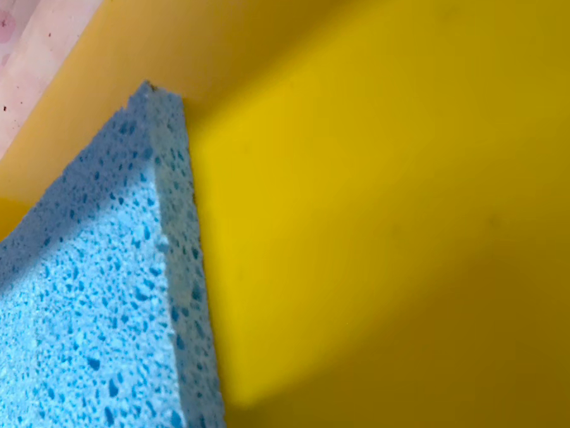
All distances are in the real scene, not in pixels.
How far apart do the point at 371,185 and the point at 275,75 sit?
0.126ft

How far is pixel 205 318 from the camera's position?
0.338 ft

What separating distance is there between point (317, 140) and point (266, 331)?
4.1 centimetres

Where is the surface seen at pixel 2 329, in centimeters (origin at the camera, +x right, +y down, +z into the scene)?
(-12.4, 4.7, 16.1)

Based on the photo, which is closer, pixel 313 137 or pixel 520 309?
pixel 520 309

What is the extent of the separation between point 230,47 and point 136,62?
0.052 meters

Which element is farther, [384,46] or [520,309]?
[384,46]

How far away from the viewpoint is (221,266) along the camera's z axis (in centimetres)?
10.7

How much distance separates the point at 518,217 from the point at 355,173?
0.028 m

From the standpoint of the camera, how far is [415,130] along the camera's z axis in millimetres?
85

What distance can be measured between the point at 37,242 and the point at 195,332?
3.74 inches

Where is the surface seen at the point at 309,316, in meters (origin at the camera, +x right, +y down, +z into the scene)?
(0.004, 0.020, 0.090)

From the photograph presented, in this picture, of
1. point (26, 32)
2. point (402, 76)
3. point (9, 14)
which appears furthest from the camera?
point (9, 14)

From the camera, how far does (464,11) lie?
0.085m

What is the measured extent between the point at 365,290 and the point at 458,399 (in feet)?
0.072

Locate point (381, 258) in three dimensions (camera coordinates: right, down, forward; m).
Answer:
(0.017, 0.008, 0.083)

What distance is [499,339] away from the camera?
0.229 ft

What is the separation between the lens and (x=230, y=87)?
119 mm

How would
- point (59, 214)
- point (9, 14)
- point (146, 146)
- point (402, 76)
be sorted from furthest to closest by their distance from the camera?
point (9, 14) > point (59, 214) > point (146, 146) > point (402, 76)

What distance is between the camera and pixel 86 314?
11.8 cm

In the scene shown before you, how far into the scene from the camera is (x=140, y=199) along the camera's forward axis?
0.112 meters

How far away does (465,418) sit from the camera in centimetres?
7.0
